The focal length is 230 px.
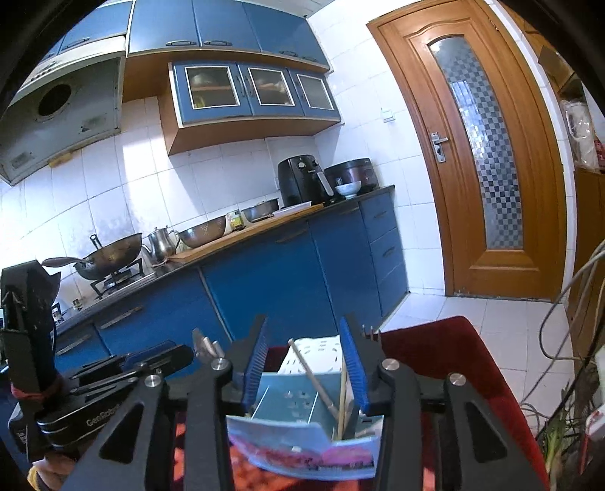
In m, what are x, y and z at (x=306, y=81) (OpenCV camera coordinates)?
(0.020, -1.187, 1.180)

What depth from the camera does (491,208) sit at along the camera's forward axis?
965 mm

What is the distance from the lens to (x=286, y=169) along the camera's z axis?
1179mm

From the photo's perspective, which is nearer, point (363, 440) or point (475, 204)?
point (363, 440)

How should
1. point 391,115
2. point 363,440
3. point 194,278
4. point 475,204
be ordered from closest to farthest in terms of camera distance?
point 363,440 < point 194,278 < point 475,204 < point 391,115

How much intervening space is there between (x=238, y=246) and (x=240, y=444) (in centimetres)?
61.2

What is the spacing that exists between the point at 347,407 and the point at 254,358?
0.526 feet

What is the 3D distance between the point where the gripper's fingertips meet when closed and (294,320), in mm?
790

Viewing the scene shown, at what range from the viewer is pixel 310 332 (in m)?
0.955

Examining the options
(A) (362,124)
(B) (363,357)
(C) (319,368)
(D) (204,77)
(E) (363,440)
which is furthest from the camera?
(A) (362,124)

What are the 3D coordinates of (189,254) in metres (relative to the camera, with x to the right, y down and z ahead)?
(-0.352, -0.025, 0.655)

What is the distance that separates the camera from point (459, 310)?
1183 millimetres

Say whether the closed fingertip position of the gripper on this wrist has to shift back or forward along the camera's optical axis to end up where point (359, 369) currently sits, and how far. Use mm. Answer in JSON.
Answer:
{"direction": "back", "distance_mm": 47}

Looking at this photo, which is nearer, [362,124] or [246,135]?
[246,135]

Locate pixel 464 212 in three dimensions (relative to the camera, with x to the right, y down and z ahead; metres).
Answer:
(0.942, -0.293, 1.101)

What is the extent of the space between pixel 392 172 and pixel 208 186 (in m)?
1.124

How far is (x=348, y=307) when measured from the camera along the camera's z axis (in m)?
1.119

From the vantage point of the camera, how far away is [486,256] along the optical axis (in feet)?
3.537

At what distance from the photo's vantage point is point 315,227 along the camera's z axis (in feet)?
3.156

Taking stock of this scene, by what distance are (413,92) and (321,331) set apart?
4.694ft

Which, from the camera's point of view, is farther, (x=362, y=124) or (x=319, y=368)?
(x=362, y=124)

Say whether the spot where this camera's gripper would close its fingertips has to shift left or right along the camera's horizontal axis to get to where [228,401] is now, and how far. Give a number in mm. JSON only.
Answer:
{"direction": "left", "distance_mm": 27}

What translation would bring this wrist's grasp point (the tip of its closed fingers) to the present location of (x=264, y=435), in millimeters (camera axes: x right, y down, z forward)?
(-38, 125, 41)

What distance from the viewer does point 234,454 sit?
24.3 centimetres

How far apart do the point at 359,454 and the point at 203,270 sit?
635mm

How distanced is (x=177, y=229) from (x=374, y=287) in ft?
3.640

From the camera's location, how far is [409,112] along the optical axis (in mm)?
1064
